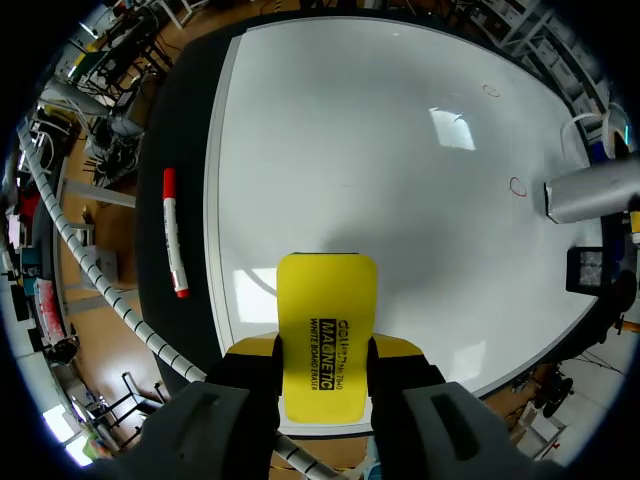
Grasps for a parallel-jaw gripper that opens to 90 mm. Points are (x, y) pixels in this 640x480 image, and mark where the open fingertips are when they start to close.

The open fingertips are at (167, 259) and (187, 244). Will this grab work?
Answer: Yes

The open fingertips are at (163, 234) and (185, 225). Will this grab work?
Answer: Yes

